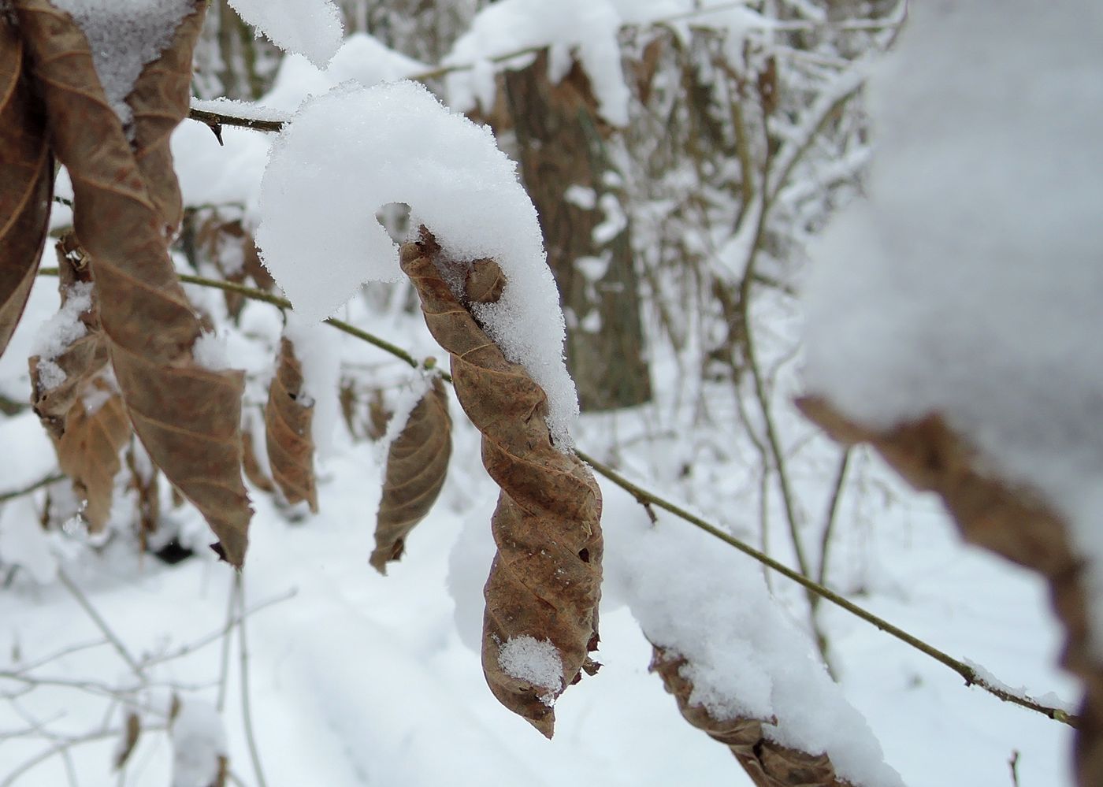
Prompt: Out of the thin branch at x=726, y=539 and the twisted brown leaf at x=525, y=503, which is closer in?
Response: the twisted brown leaf

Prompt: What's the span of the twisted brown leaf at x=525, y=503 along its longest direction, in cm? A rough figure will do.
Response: 7cm

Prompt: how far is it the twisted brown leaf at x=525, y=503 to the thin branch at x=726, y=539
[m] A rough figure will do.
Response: 0.06m

